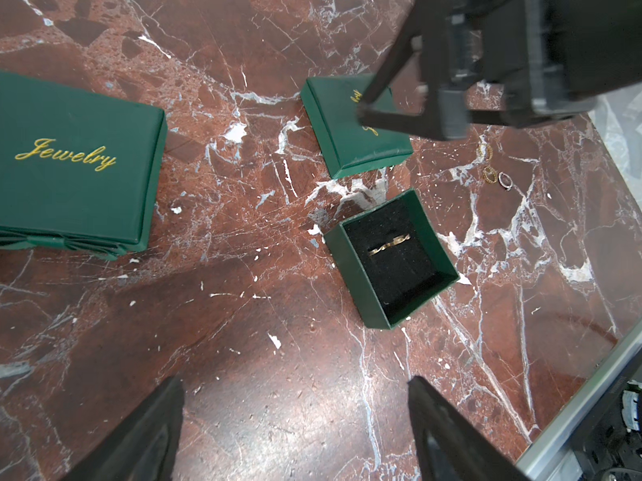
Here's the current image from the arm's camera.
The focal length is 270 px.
### Distance of the surface at [193, 23] from the lens? [cm] Answer in JSON.
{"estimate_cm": 22.6}

### Distance of the small green lift-off lid box at [390, 258] from the lens? [cm] Answer in JSON.
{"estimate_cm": 23.1}

### Distance of the surface at [256, 450] from the lens? [cm] Answer in JSON.
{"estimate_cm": 17.3}

